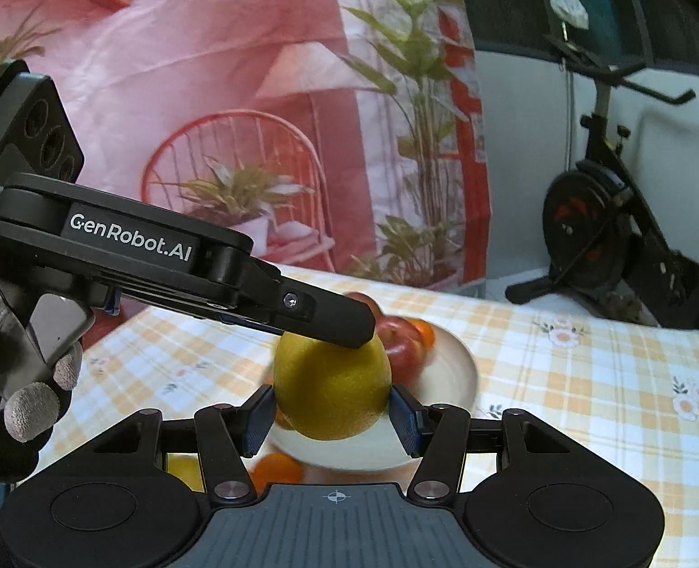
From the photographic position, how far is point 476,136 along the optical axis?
0.846m

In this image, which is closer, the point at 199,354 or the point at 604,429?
the point at 604,429

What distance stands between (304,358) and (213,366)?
29.1cm

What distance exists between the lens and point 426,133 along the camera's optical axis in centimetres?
79.6

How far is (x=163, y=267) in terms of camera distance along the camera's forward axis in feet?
0.239

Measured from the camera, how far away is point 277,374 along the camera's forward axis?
5.00 inches

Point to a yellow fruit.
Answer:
[182,469]

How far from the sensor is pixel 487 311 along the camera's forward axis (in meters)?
0.394

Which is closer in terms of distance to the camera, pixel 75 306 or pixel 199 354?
pixel 75 306

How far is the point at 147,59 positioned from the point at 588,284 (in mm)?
1505

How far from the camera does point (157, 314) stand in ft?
1.662

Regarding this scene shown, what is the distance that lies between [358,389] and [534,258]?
1.548 meters

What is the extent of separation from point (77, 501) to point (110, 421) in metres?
0.353

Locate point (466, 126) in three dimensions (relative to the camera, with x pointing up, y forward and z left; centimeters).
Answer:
(43.6, 82.3, -32.3)

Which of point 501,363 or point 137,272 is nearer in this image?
point 137,272

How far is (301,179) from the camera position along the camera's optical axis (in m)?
0.728

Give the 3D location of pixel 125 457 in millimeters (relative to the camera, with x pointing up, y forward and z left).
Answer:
(-37, 56, 49)

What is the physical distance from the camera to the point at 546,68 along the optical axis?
1.071m
